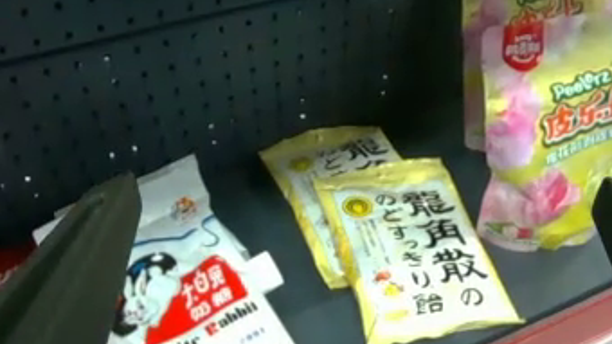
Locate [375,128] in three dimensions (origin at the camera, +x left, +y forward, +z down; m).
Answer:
(-0.075, 0.641, -0.045)

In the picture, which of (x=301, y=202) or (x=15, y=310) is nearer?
(x=15, y=310)

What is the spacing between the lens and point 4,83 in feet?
1.563

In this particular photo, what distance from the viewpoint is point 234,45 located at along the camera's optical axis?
0.541 meters

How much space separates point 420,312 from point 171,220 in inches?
8.67

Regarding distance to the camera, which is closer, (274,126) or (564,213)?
(564,213)

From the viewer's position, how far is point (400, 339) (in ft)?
1.479

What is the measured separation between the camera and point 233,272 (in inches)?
18.29

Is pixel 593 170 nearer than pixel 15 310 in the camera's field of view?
No

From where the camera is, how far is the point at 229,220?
1.852 feet

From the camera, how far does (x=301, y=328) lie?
1.556ft

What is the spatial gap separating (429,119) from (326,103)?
4.65 inches

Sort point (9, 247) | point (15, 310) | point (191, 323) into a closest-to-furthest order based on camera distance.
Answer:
1. point (15, 310)
2. point (191, 323)
3. point (9, 247)

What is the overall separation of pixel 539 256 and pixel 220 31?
0.348m

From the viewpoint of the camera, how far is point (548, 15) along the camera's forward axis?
57.4 centimetres

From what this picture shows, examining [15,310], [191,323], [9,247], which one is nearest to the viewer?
[15,310]

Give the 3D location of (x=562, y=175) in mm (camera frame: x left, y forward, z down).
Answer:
(-215, 487, 4)

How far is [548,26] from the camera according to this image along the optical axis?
0.453 metres

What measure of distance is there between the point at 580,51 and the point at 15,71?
43.9cm

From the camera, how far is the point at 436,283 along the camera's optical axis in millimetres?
476

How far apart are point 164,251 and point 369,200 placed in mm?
188

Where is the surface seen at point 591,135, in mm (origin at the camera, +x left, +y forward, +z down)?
(-235, 480, -29)

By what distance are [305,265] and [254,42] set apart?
0.207 meters
